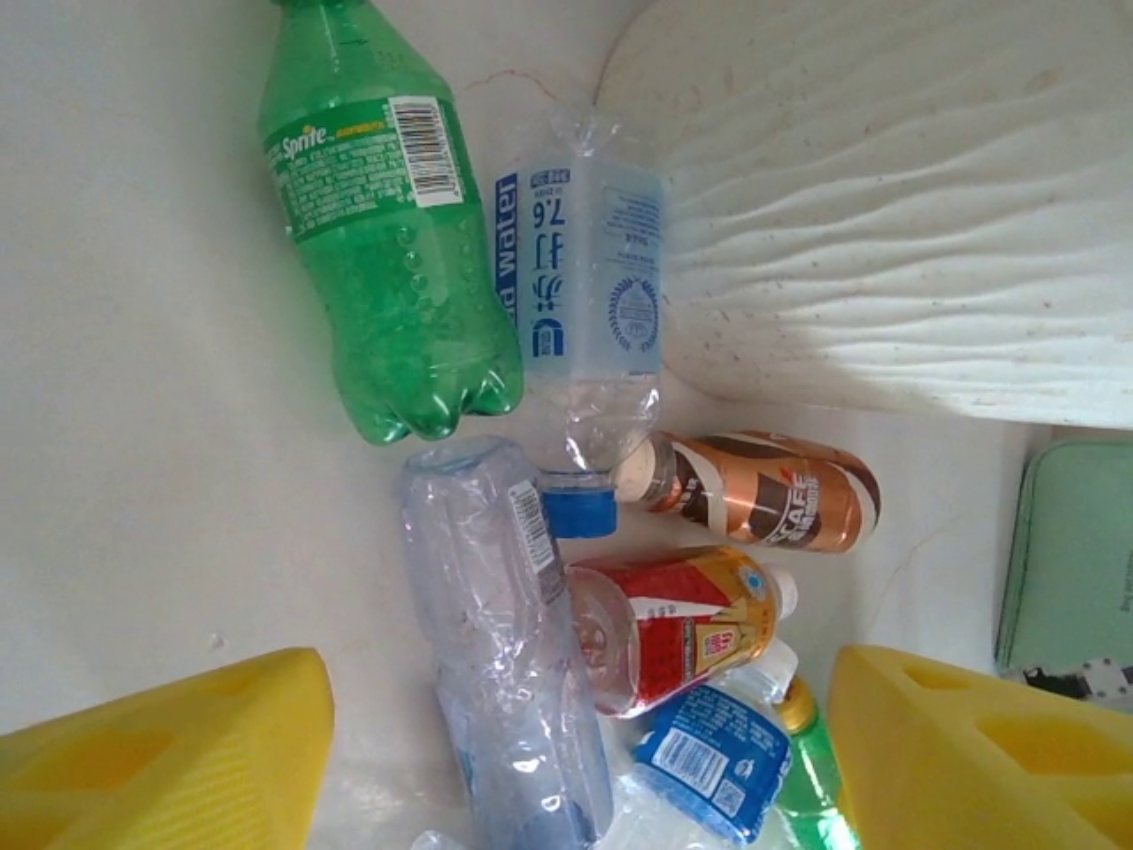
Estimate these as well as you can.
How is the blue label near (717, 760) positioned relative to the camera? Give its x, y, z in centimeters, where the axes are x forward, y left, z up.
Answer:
(30.1, -6.5, -14.7)
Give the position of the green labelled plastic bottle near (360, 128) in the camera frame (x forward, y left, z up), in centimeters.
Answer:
(19.2, 5.8, 8.2)
